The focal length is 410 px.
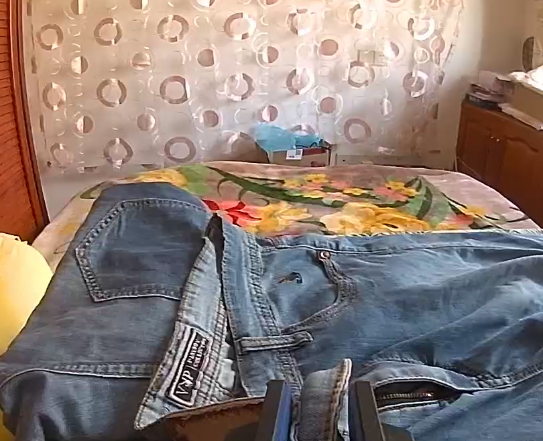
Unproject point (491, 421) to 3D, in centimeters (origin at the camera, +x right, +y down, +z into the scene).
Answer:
(13.3, 11.9, 20.5)

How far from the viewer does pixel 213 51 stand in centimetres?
191.8

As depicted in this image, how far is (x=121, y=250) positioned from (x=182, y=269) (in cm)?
7.0

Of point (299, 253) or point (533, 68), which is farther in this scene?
point (533, 68)

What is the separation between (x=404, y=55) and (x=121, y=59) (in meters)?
1.42

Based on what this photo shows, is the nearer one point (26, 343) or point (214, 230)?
point (26, 343)

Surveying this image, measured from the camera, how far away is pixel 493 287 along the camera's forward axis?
13.38 inches

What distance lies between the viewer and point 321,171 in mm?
1493

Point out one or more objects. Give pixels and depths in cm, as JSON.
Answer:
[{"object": "faded blue denim jeans", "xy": [397, 312], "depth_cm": 31.9}]

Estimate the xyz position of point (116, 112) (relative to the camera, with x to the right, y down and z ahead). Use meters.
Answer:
(-0.782, -0.566, 1.959)

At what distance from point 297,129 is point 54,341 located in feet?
6.53

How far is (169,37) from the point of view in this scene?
6.076ft

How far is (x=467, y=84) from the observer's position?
6.945 feet

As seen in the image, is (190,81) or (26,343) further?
(190,81)

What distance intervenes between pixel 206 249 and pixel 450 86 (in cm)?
218.8

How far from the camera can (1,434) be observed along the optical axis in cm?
36.7

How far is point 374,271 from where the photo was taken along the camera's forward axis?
0.38 meters

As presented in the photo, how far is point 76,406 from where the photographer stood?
0.21m
